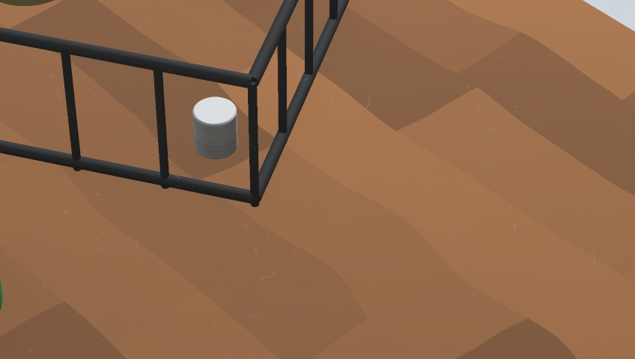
### depth from camera for the cylinder at (x=215, y=128)
Answer in a sentence.
The scene depth at the cylinder at (x=215, y=128) is 103.8cm.

### Give the depth of the spot at (x=544, y=321) relative to the camera. Answer in a sentence.
The camera sees the spot at (x=544, y=321) at a depth of 96.8cm.

### I want to know how far the spot at (x=576, y=43) is from the camera. Answer in a sentence.
The estimated depth of the spot at (x=576, y=43) from the camera is 112.8cm.

